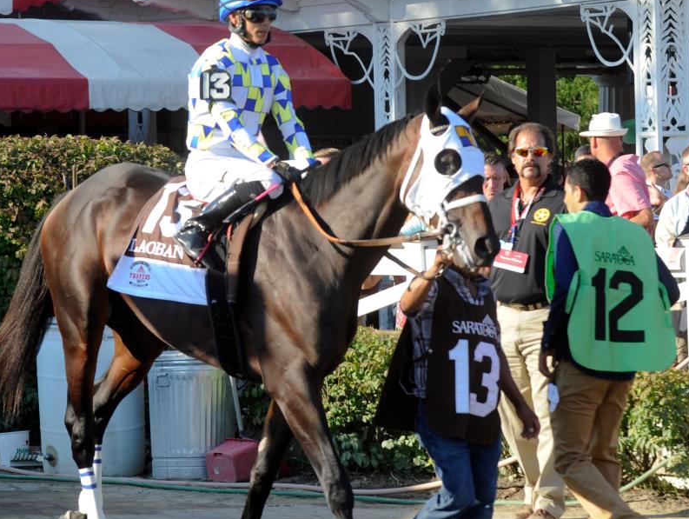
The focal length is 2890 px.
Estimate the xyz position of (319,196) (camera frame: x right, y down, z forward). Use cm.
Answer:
(-10, -26, 1170)

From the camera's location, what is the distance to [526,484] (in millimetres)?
14846

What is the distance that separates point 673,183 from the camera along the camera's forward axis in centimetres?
2433

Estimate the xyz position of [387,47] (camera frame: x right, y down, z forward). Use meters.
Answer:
(0.44, -2.20, 30.01)

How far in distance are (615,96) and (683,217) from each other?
29957 millimetres

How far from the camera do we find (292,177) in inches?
465

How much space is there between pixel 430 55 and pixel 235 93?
26100 mm

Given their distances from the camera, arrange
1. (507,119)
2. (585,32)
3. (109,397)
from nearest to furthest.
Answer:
(109,397) < (585,32) < (507,119)

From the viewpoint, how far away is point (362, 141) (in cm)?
1166

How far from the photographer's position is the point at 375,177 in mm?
11385

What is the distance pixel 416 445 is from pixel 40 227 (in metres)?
3.23

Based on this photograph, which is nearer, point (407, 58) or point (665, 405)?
point (665, 405)

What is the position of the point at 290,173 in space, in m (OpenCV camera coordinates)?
(-0.22, -0.35, 11.83)

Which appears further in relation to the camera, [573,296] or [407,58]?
[407,58]

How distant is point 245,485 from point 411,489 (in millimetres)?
1317

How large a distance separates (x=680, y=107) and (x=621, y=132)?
27.2 ft

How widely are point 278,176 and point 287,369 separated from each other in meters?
0.82

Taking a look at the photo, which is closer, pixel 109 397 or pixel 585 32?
pixel 109 397

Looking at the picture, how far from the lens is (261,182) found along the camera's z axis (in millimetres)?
11869

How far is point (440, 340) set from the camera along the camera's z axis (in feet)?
36.6

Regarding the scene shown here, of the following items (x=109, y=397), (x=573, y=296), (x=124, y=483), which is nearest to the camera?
(x=573, y=296)

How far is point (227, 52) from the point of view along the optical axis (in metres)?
12.4

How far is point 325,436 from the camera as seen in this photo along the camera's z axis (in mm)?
11254
